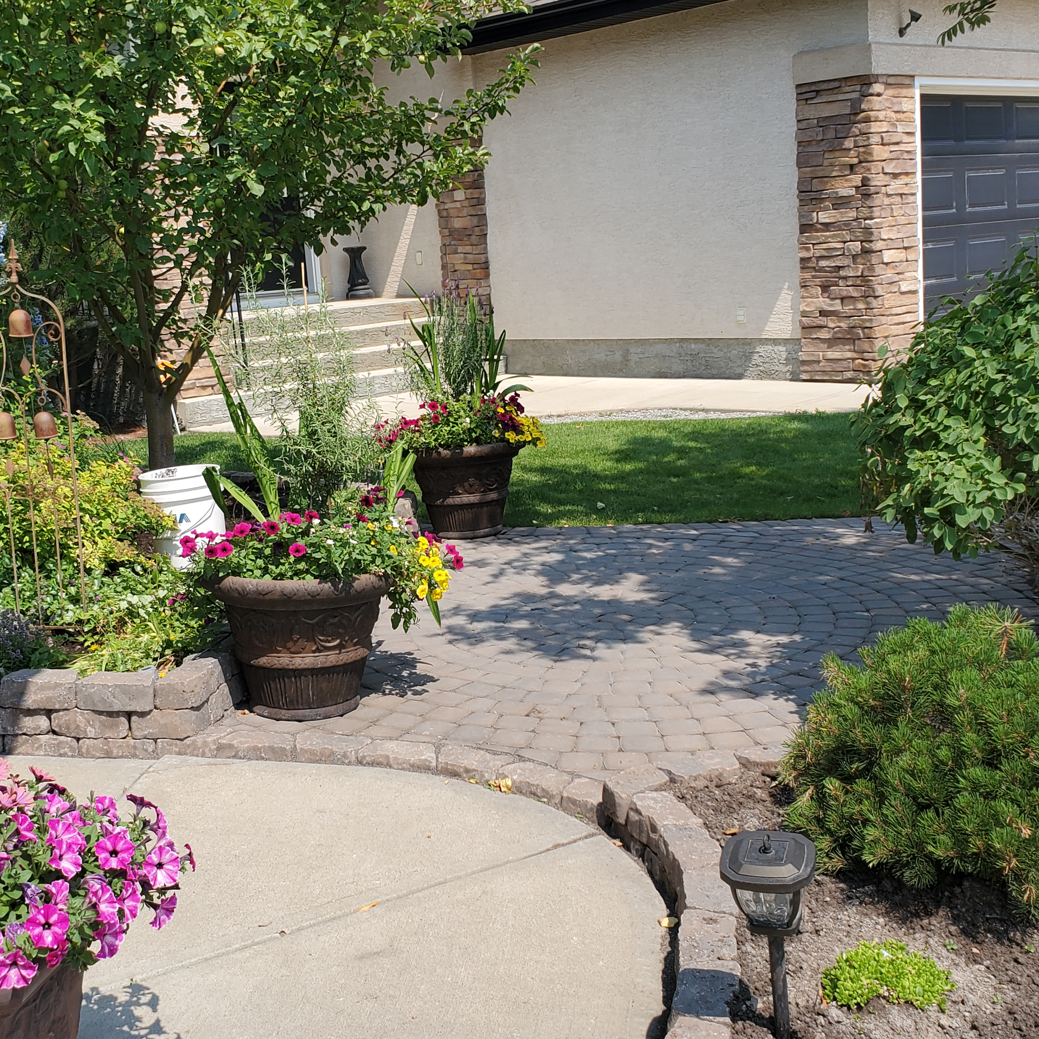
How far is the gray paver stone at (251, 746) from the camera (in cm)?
479.3
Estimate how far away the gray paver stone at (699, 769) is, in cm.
428.9
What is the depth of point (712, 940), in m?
3.279
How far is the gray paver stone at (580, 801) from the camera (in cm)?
426.6
